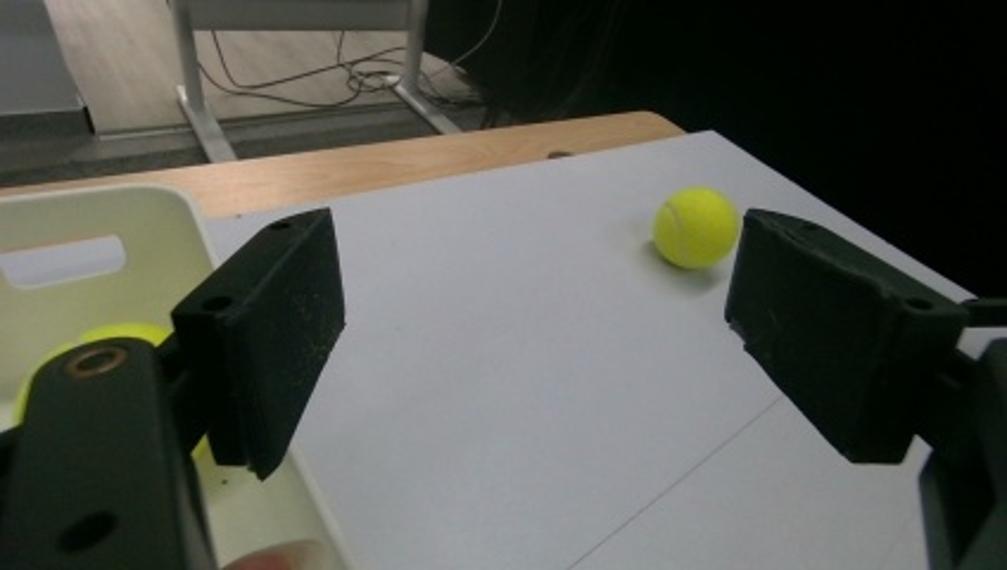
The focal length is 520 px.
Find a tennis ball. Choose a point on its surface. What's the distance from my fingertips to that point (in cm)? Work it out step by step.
Where the fingertips would meet: at (526, 262), depth ≈ 10.8 cm
Tennis ball: at (697, 219), depth ≈ 39.6 cm
Forward = object depth - fingertip depth = 39.6 - 10.8 = 28.8 cm
Right of the fingertips ≈ 14.4 cm
Down from the fingertips ≈ -4.6 cm
Total distance = √(forward² + right² + down²) = √(28.8² + 14.4² + (-4.6)²) = 32.5 cm
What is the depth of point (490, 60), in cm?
210.9
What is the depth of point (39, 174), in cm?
131.3
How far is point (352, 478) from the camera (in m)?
0.243
